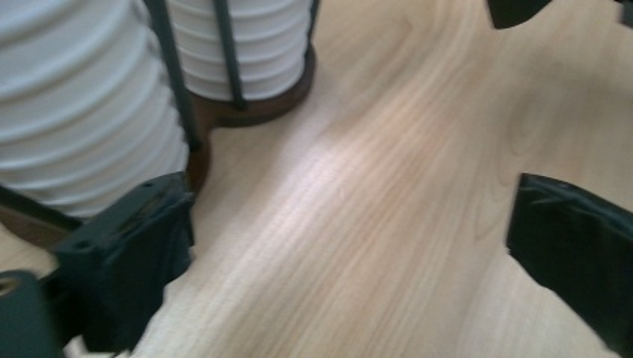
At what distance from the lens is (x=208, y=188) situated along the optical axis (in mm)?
181

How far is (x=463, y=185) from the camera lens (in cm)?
20.4

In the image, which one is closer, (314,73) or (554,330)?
(554,330)

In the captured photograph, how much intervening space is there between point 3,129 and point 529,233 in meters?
0.138

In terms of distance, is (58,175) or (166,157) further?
(166,157)

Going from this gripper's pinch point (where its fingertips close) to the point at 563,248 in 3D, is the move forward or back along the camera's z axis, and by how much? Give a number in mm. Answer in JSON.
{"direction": "back", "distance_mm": 44}

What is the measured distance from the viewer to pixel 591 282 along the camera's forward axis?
0.065 metres

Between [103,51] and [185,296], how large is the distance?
110 millimetres

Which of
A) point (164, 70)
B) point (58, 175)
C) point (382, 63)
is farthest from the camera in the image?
point (382, 63)

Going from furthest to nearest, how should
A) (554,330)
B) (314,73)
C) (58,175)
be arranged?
(314,73) > (554,330) > (58,175)

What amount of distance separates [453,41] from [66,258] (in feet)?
0.980

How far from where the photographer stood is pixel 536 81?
262 millimetres

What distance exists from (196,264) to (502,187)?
0.189m

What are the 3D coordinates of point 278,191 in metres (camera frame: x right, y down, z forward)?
(-0.022, 0.007, 0.185)

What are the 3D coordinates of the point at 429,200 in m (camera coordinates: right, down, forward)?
(0.068, 0.013, 0.196)

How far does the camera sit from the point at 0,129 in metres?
0.087

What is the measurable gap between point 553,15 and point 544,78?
0.098m

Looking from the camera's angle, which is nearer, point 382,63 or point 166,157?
point 166,157

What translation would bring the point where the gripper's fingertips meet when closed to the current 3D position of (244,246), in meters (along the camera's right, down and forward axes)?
(-0.047, 0.028, 0.054)

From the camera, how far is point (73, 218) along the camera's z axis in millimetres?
127

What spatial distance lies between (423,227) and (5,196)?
18.1 centimetres

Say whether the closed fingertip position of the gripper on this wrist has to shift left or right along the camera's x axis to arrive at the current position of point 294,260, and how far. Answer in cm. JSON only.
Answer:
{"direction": "left", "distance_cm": 2.1}

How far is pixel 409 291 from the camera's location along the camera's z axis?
168 mm

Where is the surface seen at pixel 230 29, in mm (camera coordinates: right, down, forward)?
(-39, -69, 148)

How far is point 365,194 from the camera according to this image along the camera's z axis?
0.192 meters

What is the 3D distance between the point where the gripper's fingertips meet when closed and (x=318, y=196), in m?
0.074

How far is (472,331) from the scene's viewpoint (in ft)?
0.533
